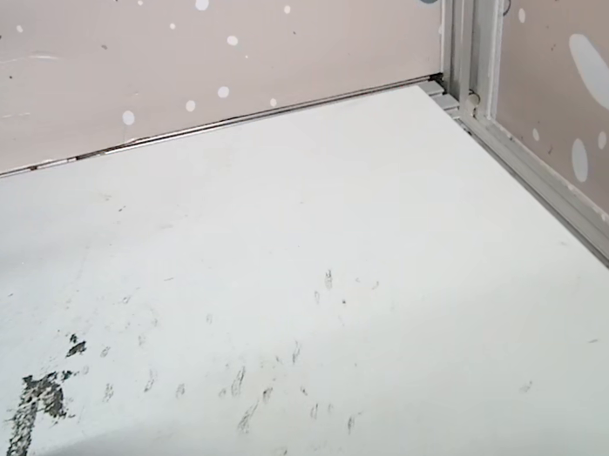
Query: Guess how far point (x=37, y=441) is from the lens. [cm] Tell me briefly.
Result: The camera's distance to point (x=37, y=441) comes out to 25.7 cm.
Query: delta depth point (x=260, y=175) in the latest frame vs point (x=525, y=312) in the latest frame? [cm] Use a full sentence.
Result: Measured from the camera, point (x=260, y=175) in the latest frame sits behind point (x=525, y=312) in the latest frame by 12.6 cm.
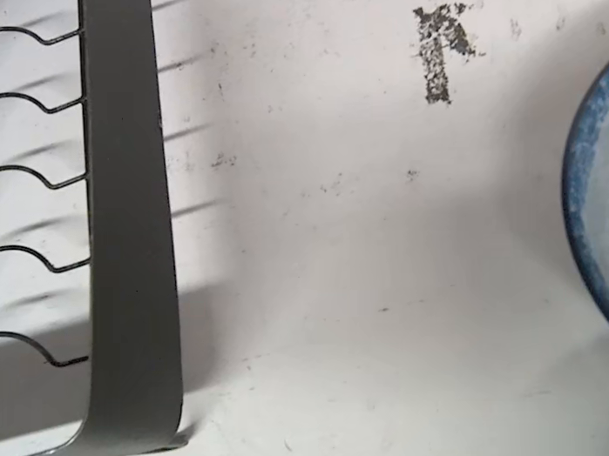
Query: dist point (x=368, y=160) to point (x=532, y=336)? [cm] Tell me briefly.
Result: The 3D distance between point (x=368, y=160) and point (x=532, y=336) comes to 9.1 cm.
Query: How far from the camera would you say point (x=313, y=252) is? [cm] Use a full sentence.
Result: In this image, the depth of point (x=313, y=252) is roughly 23.7 cm.
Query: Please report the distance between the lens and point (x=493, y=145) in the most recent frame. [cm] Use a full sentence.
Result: Point (x=493, y=145) in the most recent frame sits 22.9 cm from the camera.
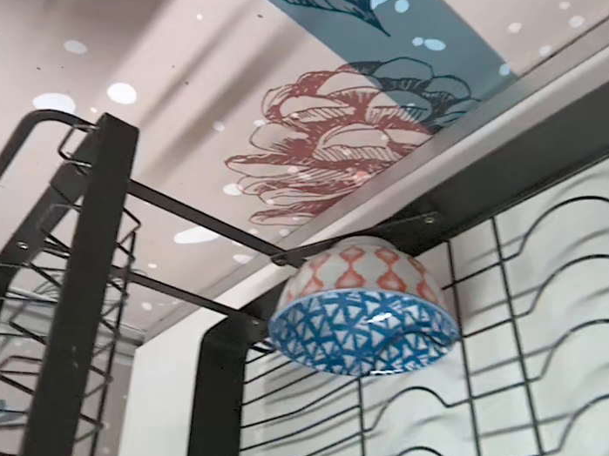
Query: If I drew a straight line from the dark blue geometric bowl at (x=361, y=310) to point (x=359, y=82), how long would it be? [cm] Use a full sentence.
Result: Between the dark blue geometric bowl at (x=361, y=310) and point (x=359, y=82), the distance is 18.8 cm.
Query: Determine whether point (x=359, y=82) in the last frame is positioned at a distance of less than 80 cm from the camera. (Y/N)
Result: Y
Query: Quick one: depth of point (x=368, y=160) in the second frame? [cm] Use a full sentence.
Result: Along the camera's viewing axis, point (x=368, y=160) in the second frame is 24.2 cm out.
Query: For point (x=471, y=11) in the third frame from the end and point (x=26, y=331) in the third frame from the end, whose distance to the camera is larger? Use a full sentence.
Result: Of point (x=471, y=11) in the third frame from the end and point (x=26, y=331) in the third frame from the end, the one sitting further away is point (x=471, y=11) in the third frame from the end.
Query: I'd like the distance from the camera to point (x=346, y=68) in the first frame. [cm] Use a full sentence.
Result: Along the camera's viewing axis, point (x=346, y=68) in the first frame is 51.2 cm out.
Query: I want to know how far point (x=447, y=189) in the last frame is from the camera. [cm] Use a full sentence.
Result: Measured from the camera, point (x=447, y=189) in the last frame is 35.4 cm away.
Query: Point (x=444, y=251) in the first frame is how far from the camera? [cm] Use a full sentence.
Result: Point (x=444, y=251) in the first frame has a depth from the camera of 31.9 cm.
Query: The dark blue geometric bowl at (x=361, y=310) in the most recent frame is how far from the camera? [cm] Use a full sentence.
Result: The camera sees the dark blue geometric bowl at (x=361, y=310) in the most recent frame at a depth of 37.4 cm.
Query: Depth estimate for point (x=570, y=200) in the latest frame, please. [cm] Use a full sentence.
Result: The camera is separated from point (x=570, y=200) in the latest frame by 32.8 cm.
